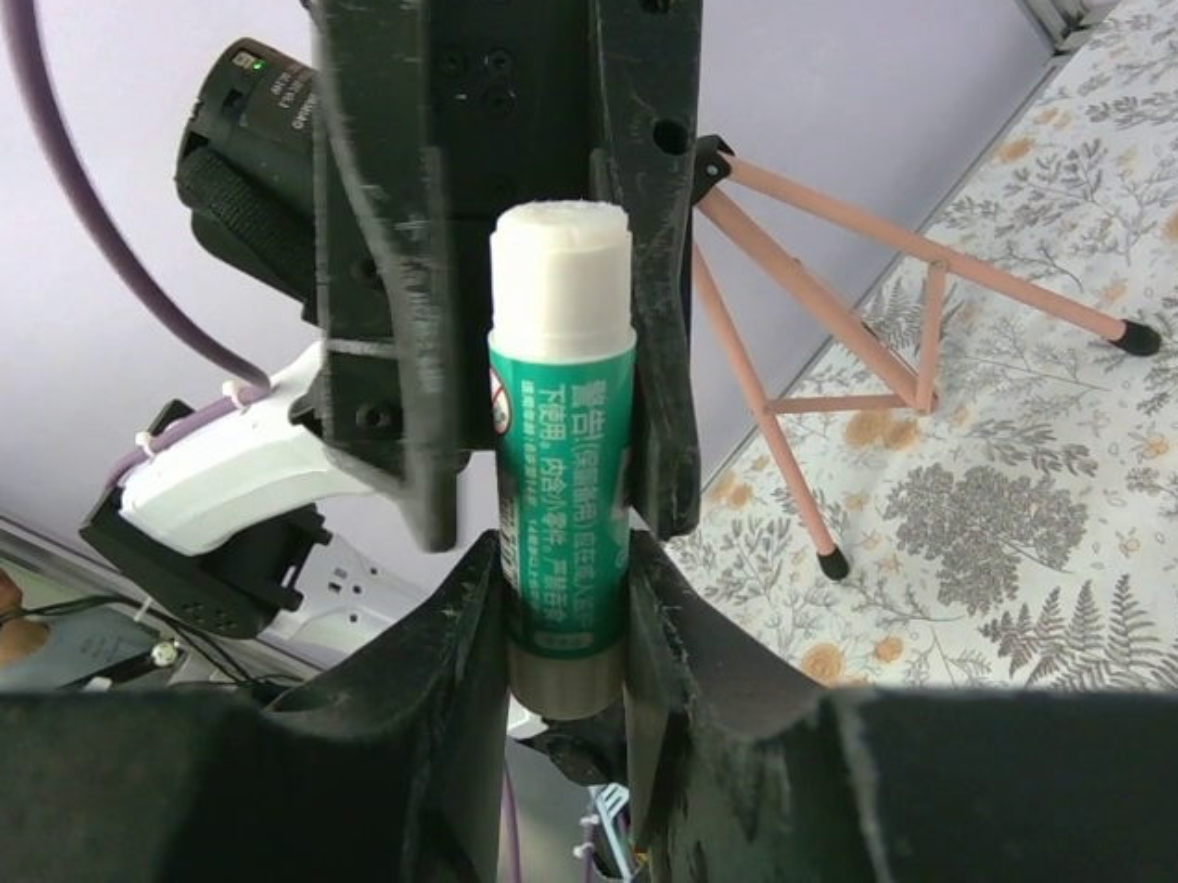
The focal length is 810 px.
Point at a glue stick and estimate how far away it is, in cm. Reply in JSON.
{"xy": [561, 340], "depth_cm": 9.8}
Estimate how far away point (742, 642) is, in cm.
9.0
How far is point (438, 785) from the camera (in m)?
0.069
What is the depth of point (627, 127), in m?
0.149
